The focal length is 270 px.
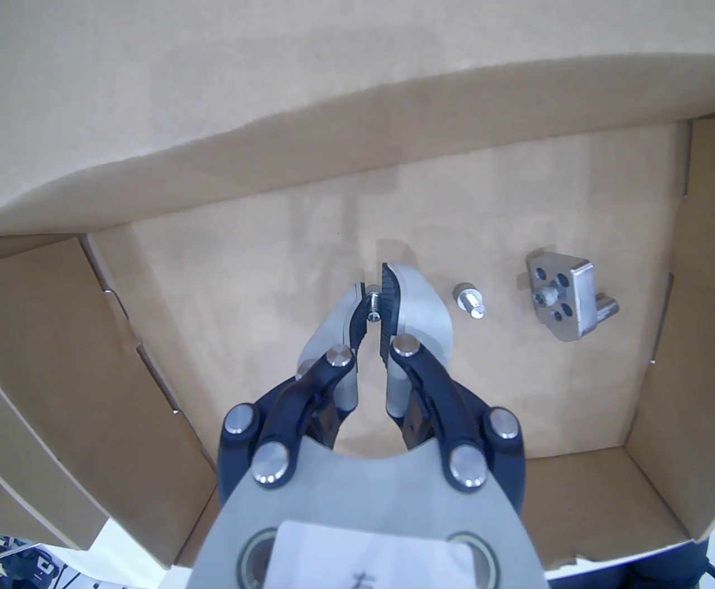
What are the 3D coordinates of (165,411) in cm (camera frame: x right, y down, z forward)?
(-13.2, 8.3, 16.2)

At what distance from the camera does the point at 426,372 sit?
3.21 inches

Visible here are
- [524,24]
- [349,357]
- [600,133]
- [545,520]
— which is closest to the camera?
[524,24]

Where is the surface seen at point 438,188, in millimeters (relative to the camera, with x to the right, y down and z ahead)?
(31, -42, 121)

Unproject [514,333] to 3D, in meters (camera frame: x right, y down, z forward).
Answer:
(0.078, 0.028, 0.145)

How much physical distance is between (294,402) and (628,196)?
16.2 centimetres

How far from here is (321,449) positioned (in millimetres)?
62

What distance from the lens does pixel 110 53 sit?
0.06m

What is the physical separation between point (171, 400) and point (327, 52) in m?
0.21

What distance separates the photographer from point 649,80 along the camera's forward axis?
0.205 ft

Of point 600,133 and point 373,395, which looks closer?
point 600,133

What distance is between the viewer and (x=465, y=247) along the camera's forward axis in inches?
5.12

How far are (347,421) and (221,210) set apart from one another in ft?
0.48

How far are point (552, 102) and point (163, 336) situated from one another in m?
0.21

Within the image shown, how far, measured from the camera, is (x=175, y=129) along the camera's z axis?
60 millimetres

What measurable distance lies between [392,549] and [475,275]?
4.51 inches

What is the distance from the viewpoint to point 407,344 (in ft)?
0.30

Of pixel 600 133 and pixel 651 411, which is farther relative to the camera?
pixel 651 411

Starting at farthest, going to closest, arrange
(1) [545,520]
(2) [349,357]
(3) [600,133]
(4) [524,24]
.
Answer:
(1) [545,520] > (3) [600,133] > (2) [349,357] > (4) [524,24]

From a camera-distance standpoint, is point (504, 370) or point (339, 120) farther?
point (504, 370)

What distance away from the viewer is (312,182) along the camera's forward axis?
0.402 ft

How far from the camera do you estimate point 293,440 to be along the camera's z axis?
0.204ft

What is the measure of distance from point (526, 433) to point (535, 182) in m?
0.15
